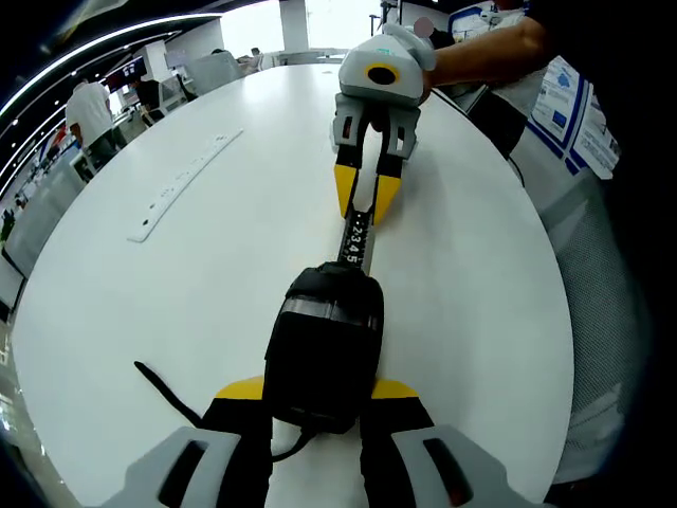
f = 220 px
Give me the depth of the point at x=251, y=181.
268 millimeters
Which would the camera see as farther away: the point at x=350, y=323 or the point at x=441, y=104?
The point at x=441, y=104
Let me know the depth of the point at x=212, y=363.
150 millimeters
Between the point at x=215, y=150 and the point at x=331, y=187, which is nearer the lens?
The point at x=331, y=187
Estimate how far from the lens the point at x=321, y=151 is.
303 millimeters
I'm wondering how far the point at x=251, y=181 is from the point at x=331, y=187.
107 millimeters
